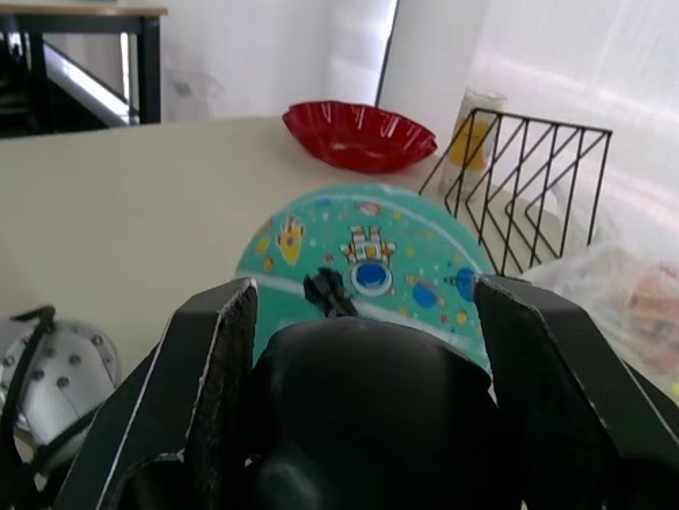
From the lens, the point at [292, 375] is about 0.076 metres away.
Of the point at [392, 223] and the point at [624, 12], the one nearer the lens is the point at [392, 223].
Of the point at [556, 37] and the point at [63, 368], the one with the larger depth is the point at [556, 37].
